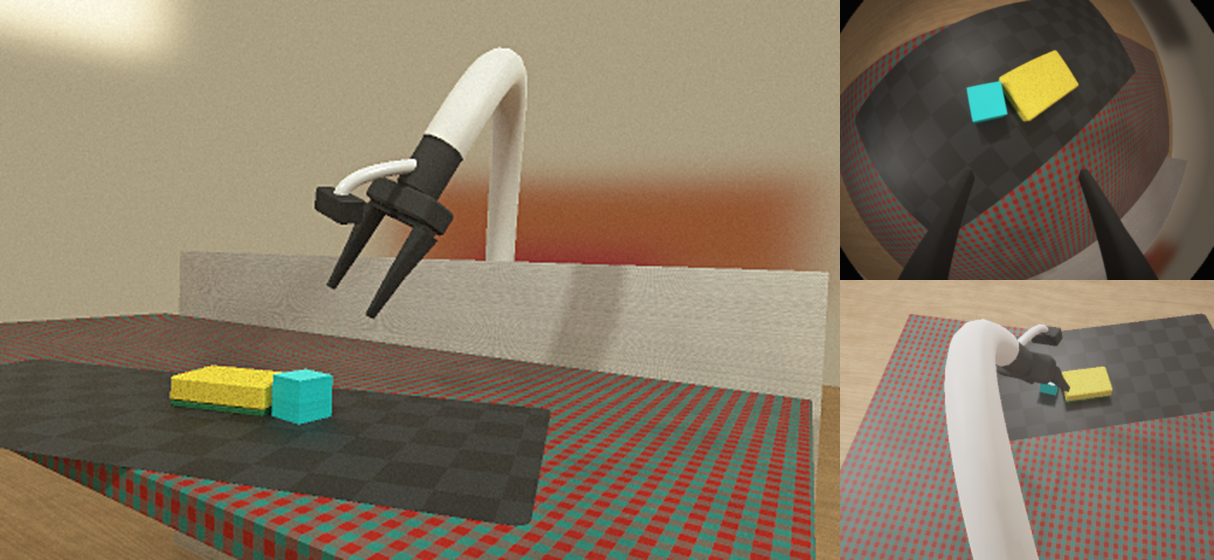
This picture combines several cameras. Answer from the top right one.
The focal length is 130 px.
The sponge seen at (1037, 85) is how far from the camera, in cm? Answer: 16.6cm
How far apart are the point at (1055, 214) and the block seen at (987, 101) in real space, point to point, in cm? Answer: 23.3cm
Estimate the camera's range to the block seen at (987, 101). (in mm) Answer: 139mm
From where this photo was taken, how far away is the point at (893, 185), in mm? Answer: 133mm
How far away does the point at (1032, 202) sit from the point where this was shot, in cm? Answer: 21.3cm
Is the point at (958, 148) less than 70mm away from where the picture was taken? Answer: no
